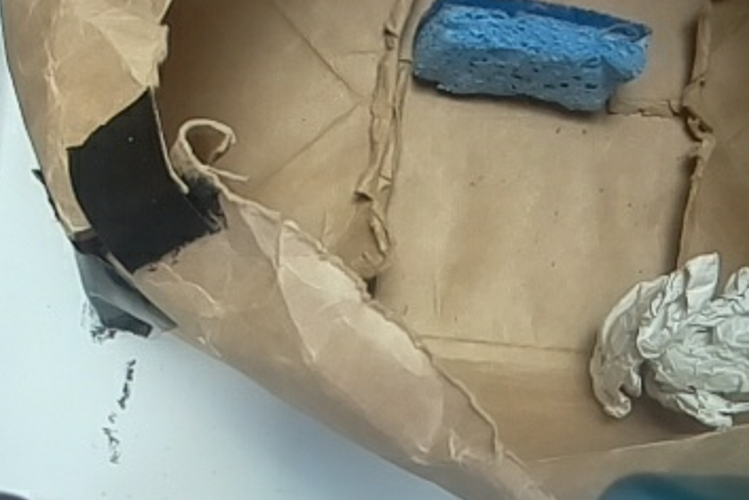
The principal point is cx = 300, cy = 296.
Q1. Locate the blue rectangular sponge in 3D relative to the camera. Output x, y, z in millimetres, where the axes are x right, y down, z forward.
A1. 57, -78, 214

